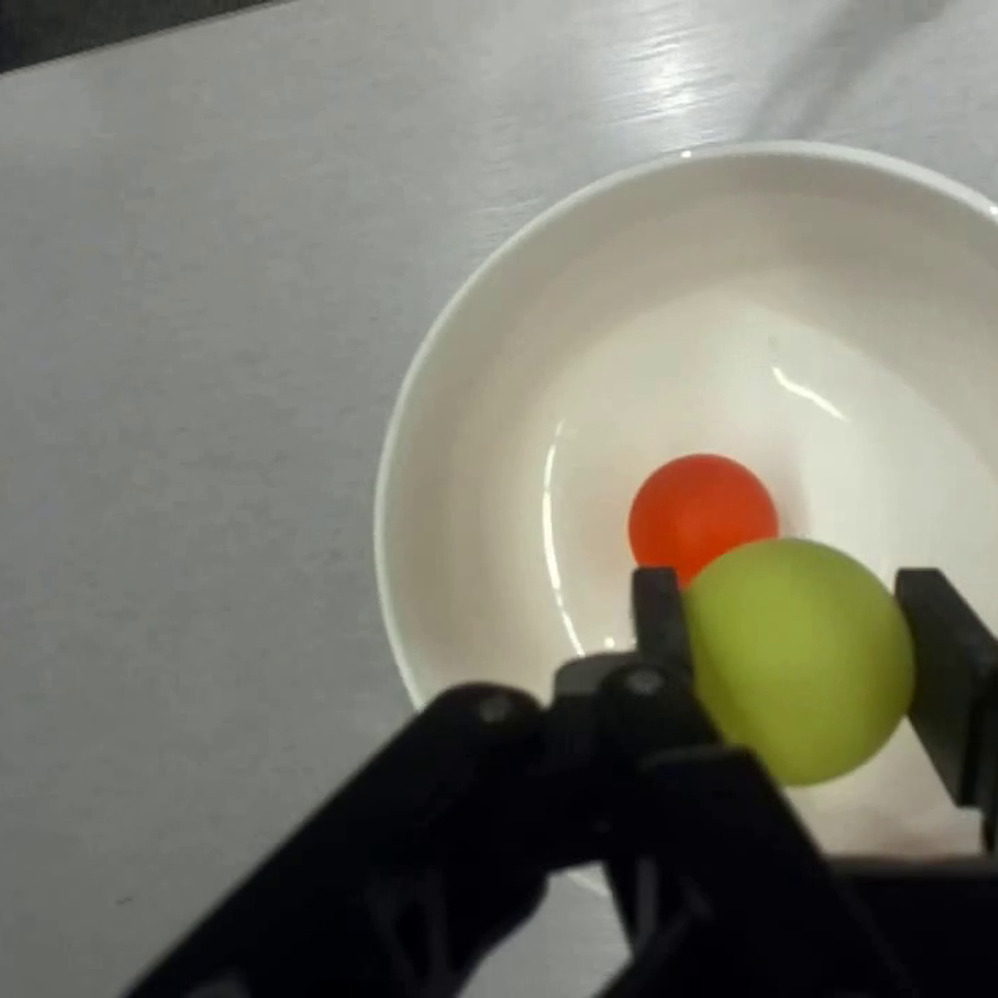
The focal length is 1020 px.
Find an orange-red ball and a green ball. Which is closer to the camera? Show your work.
Orange-red ball: pixel (704, 508), depth ≈ 26.1 cm
Green ball: pixel (790, 611), depth ≈ 15.5 cm
Comparison: 15.5 < 26.1
Closer to the camera: green ball
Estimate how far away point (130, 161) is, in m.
0.340
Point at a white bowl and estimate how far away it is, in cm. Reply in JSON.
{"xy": [785, 307], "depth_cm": 27.1}
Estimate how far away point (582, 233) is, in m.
0.235
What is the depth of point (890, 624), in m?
0.159
